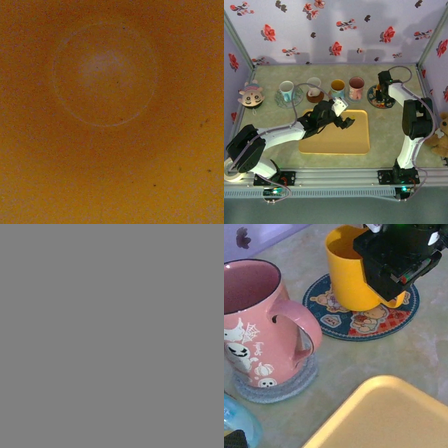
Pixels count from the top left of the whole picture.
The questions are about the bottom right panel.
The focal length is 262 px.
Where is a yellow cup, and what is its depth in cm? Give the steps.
Position in the image: (345, 277)
Edge pixels: (332, 230), (376, 305)
Apparent size = √((376 - 332)² + (305 - 230)²) = 87 px
Physical size ≈ 11.8 cm
Depth = focal length × physical size / apparent size = 262 × 11.8 / 87 = 35.5 cm
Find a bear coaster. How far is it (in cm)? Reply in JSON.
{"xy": [379, 320], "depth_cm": 37.6}
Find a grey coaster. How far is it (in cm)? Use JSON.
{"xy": [292, 382], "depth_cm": 30.8}
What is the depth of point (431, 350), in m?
0.338
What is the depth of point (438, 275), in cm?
44.8
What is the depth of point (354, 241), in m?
0.258
